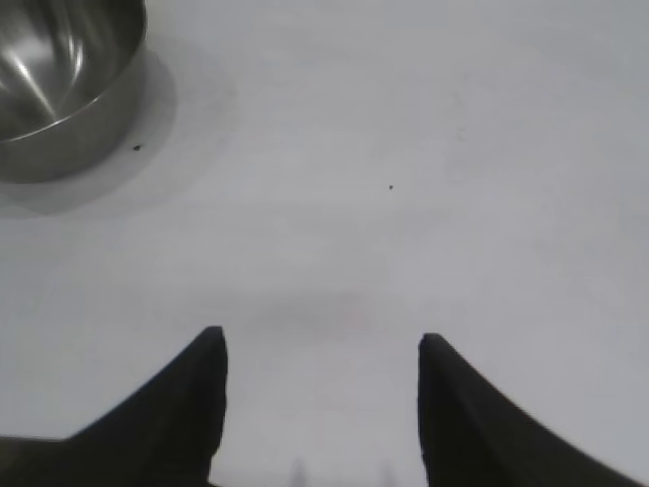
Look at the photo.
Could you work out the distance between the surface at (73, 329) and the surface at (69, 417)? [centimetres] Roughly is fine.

About 6 cm.

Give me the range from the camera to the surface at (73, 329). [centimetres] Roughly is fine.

About 35 cm.

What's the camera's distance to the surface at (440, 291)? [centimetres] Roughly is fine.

About 36 cm.

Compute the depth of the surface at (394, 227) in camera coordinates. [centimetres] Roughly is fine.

About 39 cm.

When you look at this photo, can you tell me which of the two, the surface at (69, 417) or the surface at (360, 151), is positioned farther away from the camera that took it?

The surface at (360, 151).

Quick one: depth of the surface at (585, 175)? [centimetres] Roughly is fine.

About 41 cm.

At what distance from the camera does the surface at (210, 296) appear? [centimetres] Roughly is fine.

About 36 cm.

